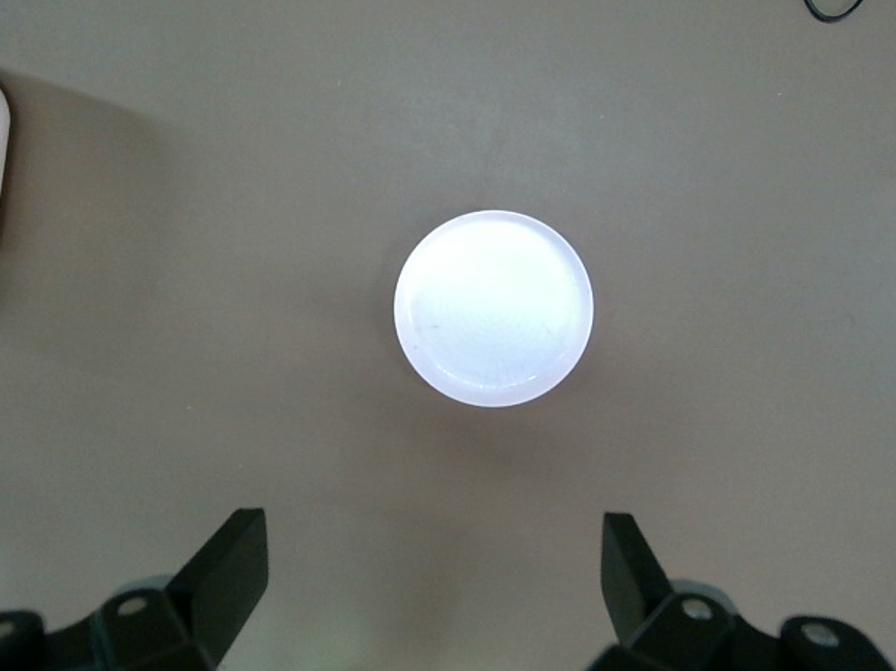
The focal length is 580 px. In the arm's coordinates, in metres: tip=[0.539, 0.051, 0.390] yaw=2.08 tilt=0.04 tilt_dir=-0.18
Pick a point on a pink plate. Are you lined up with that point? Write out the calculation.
Pink plate: at (495, 308)
Spot straight below the gripper: (473, 319)
Gap right in the picture ~ 0.021 m
Gap up in the picture ~ 0.010 m
Picture right, in the arm's axes = (cos(yaw), sin(yaw)) = (cos(2.08), sin(2.08)) = (-0.487, 0.873)
Picture up, in the arm's axes = (-sin(yaw), cos(yaw)) = (-0.873, -0.487)
Move = gap right * picture right + gap up * picture up = 0.021 * (-0.487, 0.873) + 0.010 * (-0.873, -0.487) = (-0.019, 0.013) m
Goal = tip + move = (0.539, 0.051) + (-0.019, 0.013) = (0.520, 0.064) m
Distance to move = sqrt((-0.019)**2 + 0.013**2) = 0.023 m
Lined up (within 0.02 m)? 0.023 >= 0.02, so no
